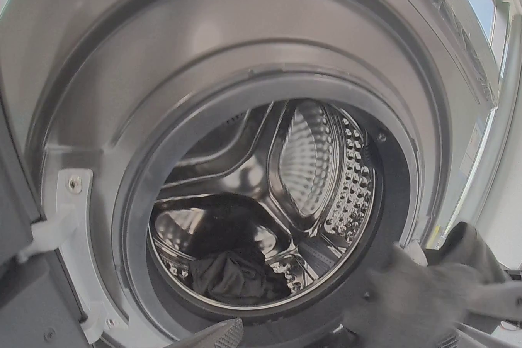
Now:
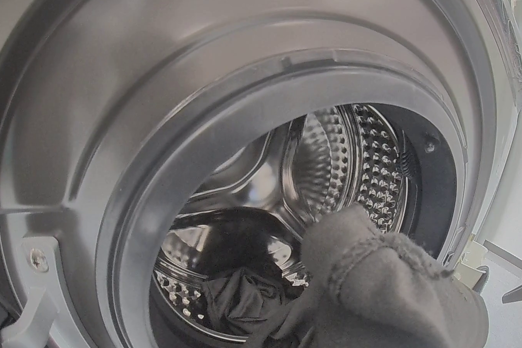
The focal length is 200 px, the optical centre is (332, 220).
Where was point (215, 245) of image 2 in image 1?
[205, 230]
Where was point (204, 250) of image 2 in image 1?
[195, 234]
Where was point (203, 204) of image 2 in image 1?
[195, 189]
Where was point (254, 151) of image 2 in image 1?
[244, 144]
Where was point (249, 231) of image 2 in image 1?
[237, 218]
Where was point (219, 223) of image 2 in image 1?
[210, 208]
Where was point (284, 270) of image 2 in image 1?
[268, 257]
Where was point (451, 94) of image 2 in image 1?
[400, 96]
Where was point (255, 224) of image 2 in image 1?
[243, 212]
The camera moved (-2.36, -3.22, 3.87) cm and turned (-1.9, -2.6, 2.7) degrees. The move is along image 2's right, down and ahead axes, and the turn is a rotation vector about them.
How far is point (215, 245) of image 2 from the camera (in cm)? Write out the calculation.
In image 1: (205, 230)
Lens distortion: too large to triangulate
Depth ≈ 36.6 cm
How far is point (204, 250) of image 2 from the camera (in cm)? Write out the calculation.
In image 1: (195, 234)
Lens distortion: too large to triangulate
Depth ≈ 35.5 cm
